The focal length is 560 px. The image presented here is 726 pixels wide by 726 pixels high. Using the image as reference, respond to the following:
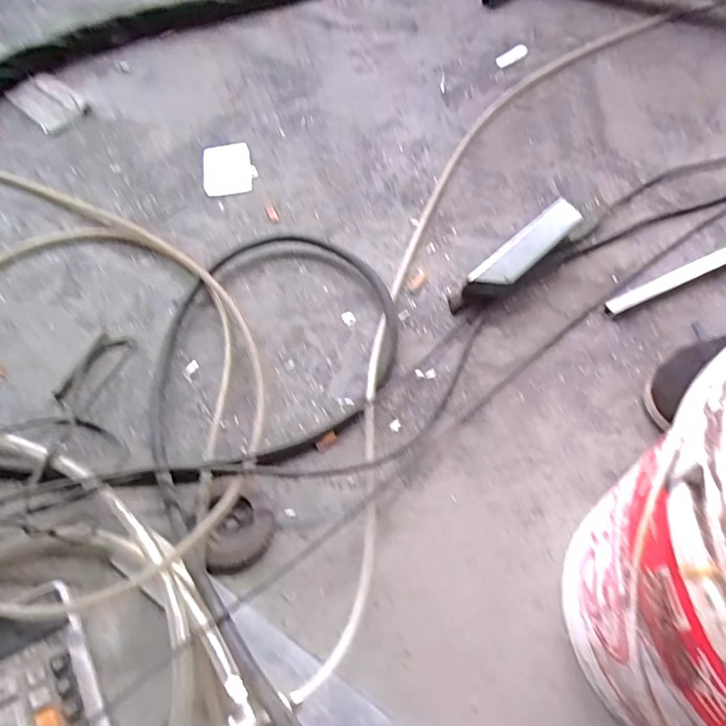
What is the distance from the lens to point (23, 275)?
795mm

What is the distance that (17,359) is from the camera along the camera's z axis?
72.3cm

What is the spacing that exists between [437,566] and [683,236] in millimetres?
558

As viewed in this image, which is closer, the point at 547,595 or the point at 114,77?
the point at 547,595

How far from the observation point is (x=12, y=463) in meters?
0.64

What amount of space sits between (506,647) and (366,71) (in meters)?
0.95

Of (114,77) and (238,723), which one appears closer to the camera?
(238,723)

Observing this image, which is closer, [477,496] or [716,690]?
[716,690]

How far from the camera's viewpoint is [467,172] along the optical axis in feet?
2.75

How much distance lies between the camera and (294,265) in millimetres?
787

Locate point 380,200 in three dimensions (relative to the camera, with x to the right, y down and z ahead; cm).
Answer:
(2.6, -24.0, 82.2)

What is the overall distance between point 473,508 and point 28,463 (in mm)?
505

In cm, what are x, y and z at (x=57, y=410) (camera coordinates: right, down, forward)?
(-37.2, 5.7, 67.8)

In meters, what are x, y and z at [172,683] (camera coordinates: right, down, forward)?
(-0.176, 0.297, 0.517)

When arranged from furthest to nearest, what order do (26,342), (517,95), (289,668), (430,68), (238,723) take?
(430,68), (517,95), (26,342), (289,668), (238,723)

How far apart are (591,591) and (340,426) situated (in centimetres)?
30.3

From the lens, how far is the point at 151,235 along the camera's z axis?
0.82 m

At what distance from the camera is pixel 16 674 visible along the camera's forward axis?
0.51m

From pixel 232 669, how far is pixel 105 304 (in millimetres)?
501

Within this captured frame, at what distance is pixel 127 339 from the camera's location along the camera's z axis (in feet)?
2.41

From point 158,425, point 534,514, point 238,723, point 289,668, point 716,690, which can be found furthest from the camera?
point 158,425

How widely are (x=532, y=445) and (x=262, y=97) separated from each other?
0.77 m

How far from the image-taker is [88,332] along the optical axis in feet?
2.42
